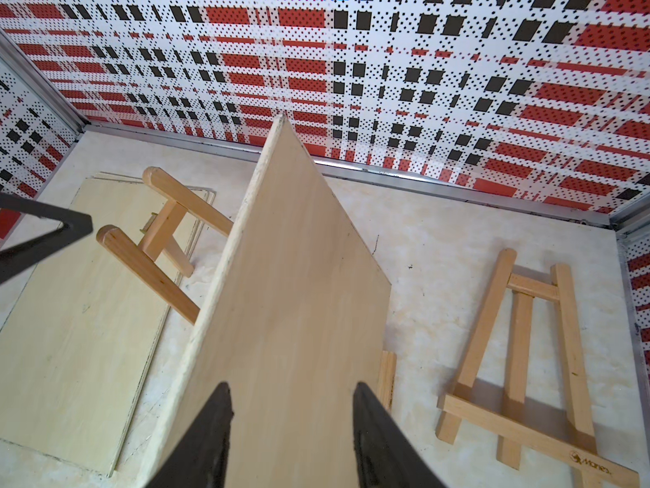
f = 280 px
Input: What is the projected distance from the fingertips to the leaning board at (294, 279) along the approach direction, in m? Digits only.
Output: 0.109
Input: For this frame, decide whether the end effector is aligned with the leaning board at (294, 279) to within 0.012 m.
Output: no
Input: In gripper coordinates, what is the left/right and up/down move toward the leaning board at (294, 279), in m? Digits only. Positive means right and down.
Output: [0.005, 0.025]
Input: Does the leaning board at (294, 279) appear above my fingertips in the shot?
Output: yes
